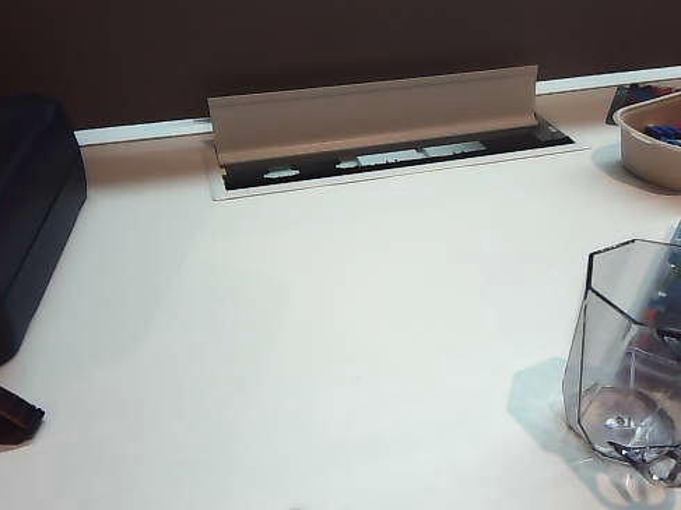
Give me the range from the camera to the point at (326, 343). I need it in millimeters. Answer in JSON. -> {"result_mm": 429}
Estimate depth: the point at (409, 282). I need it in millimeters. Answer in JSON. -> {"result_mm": 482}
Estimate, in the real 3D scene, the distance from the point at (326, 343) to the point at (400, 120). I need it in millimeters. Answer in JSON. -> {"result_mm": 362}
